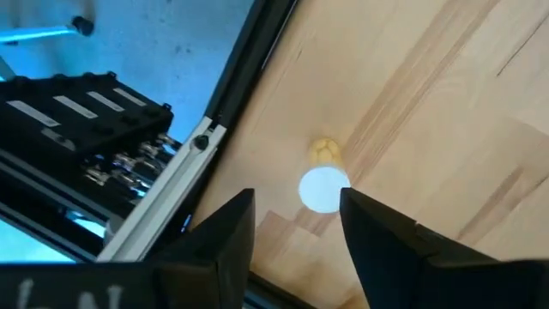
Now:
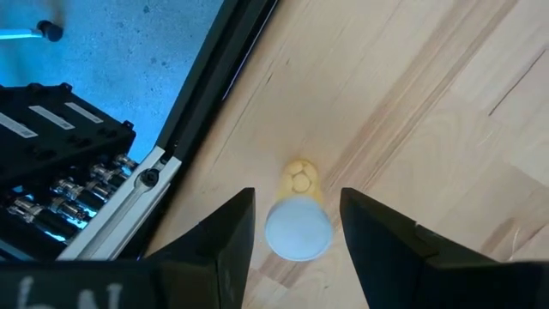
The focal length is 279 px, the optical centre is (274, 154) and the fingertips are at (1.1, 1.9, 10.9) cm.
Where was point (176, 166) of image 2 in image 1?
[222, 132]
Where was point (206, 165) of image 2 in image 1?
[245, 134]
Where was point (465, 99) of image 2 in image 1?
[475, 61]
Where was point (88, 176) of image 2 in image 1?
[138, 152]
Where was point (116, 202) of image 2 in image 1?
[174, 166]
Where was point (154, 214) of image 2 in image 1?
[204, 175]
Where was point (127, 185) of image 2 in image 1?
[183, 149]
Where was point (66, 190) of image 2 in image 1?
[123, 162]
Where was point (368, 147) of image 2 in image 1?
[384, 113]
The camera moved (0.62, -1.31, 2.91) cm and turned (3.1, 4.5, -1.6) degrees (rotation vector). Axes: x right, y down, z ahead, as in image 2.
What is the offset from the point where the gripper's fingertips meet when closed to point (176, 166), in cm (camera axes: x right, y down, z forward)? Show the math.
In image 1: (222, 132)
Lens distortion: small
Corrected for the turn = (222, 132) rotated by (-3.1, -4.5, 1.6) degrees = (200, 145)
Shift in x = 200 - 176 = 24 px
Pixels from centre = 200 - 274 = -74 px
Depth = (focal length * move right - pixels from centre * move ahead) / shift = (279 * 0.62 - (-74) * 2.91) / 24 = (172.98 - (-215.34)) / 24 = 388.32 / 24 = 16.2 cm
Right of the camera = (x - centre x) * depth / focal length = (176 - 274) * 16.2 / 279 = -5.7 cm
Down from the camera = (y - centre y) * depth / focal length = (166 - 154) * 16.2 / 279 = 0.7 cm
From the fingertips = (right, down, depth) - fingertips = (-5.7, 0.7, 16.2) - (1.1, 1.9, 10.9) = (-6.8, -1.2, 5.3) cm
Between the fingers? no
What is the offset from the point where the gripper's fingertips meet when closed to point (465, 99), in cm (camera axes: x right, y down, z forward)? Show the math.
In image 1: (475, 61)
Lens distortion: small
Corrected for the turn = (475, 61) rotated by (-3.1, -4.5, 1.6) degrees = (443, 87)
Shift in x = 443 - 465 = -22 px
Pixels from centre = 443 - 274 = 169 px
Depth = (focal length * move right - pixels from centre * move ahead) / shift = (279 * 0.62 - 169 * 2.91) / (-22) = (172.98 - 491.79) / (-22) = -318.81 / (-22) = 14.5 cm
Right of the camera ~ 10.1 cm
Down from the camera ~ -2.9 cm
From the fingertips = (right, down, depth) - fingertips = (10.1, -2.9, 14.5) - (1.1, 1.9, 10.9) = (9.0, -4.8, 3.6) cm
Between the fingers? no
